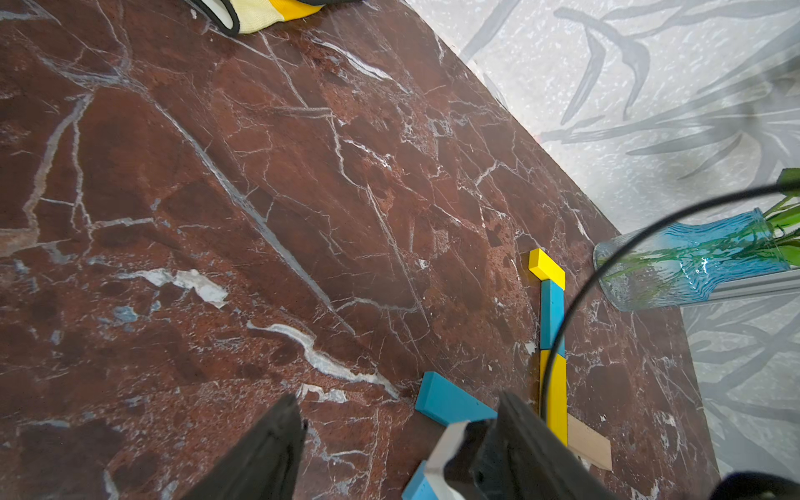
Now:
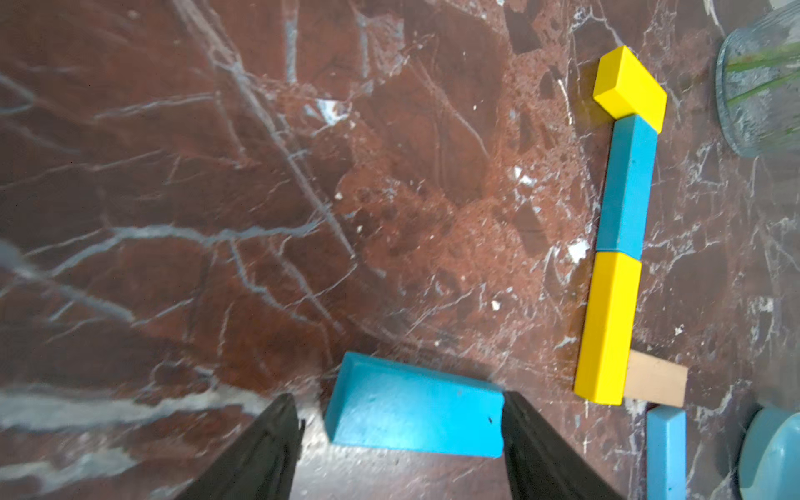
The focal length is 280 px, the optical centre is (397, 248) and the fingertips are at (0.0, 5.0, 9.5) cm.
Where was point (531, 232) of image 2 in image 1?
[505, 331]
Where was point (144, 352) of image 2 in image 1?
[356, 349]
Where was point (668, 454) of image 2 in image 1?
out of view
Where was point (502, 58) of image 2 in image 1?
[486, 248]
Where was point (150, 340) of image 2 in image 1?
[358, 345]
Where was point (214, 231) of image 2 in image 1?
[382, 304]
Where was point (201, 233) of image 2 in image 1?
[378, 304]
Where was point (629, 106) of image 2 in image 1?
[546, 275]
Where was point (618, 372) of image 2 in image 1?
[561, 423]
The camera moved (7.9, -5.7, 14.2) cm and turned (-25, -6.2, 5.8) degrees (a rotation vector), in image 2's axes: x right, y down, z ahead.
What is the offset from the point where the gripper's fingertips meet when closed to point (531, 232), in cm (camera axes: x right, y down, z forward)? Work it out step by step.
Match in image 1: (505, 331)
Lens distortion: small, but non-square pixels can throw off triangulation
Depth ~ 16.8 cm
Right of the camera = (x - centre x) * depth / focal length = (531 - 397) * 16.8 / 280 = 8.0 cm
Down from the camera = (y - centre y) * depth / focal length = (232 - 248) * 16.8 / 280 = -1.0 cm
Offset = (right, down, depth) - fingertips = (8.0, -1.0, 16.8) - (0.0, 5.0, 9.5) = (8.0, -6.0, 7.3) cm
If I closed now, would that point be between the fingertips? no
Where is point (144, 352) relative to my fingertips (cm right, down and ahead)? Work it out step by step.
Match in image 1: (356, 349)
Lens distortion: small
Corrected for the turn = (356, 349) rotated by (25, 6.2, -5.8) degrees = (392, 224)
Disparity in x = 392 - 144 = 248 px
Pixels from centre = 392 - 397 = -5 px
Depth = (focal length * move right - pixels from centre * move ahead) / disparity = (280 * 7.9 - (-5) * 14.2) / 248 = (2212 - (-71)) / 248 = 2283 / 248 = 9.2 cm
Right of the camera ~ -8.3 cm
Down from the camera ~ 3.2 cm
Offset = (right, down, depth) - fingertips = (-8.3, 3.2, 9.2) - (0.0, 5.0, 9.5) = (-8.3, -1.8, -0.3) cm
If I closed now, would that point be between the fingertips? no
